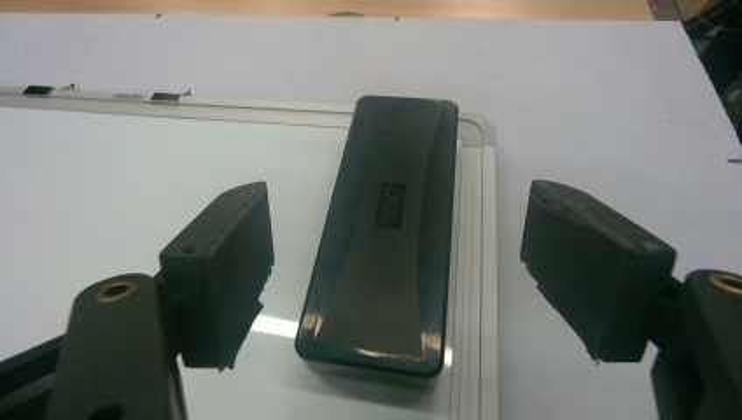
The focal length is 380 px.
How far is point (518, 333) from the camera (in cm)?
16.1
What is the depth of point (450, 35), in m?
0.279
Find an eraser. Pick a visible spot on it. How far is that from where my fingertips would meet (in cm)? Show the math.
Where the fingertips would meet: pixel (400, 231), depth ≈ 11.2 cm
Eraser: pixel (391, 233), depth ≈ 14.8 cm
Ahead = object depth - fingertip depth = 14.8 - 11.2 = 3.6 cm
Right of the fingertips ≈ -0.1 cm
Down from the fingertips ≈ 0.3 cm
Total distance = √(ahead² + right² + down²) = √(3.6² + (-0.1)² + 0.3²) = 3.6 cm
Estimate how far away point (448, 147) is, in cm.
17.0
